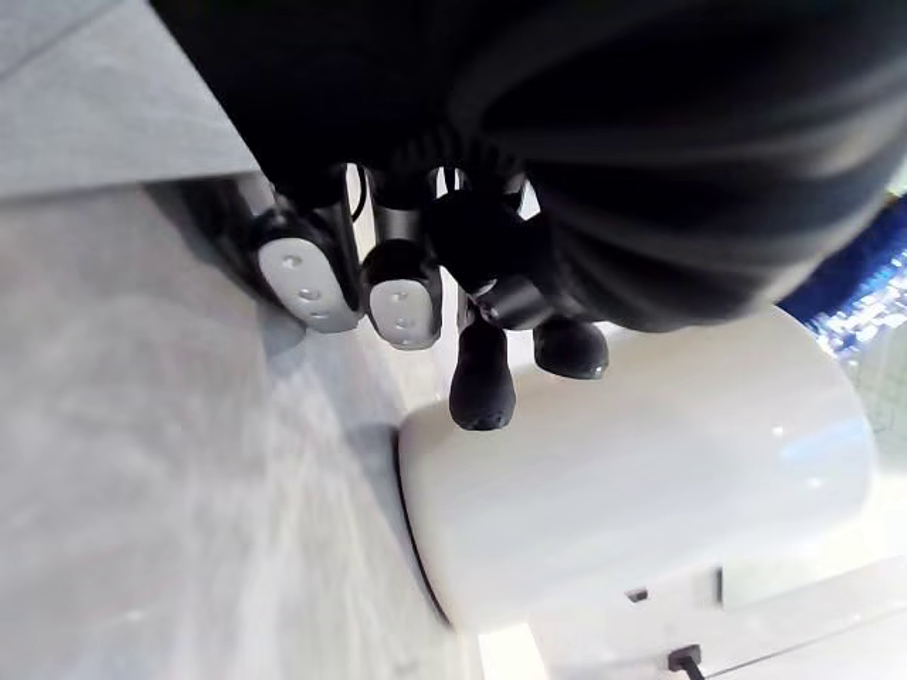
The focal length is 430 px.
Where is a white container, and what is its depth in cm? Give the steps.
Pixel: (719, 445)
Opposite edges: (411, 522), (857, 395)
Span in the image = √((857 - 411)² + (522 - 395)²) = 464 px
Actual span ≈ 13.5 cm
Depth = focal length · actual span / span in the image = 430 · 13.5 / 464 = 12.5 cm
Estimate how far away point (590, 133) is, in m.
0.050
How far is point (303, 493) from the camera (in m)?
0.082
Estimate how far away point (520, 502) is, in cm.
13.1
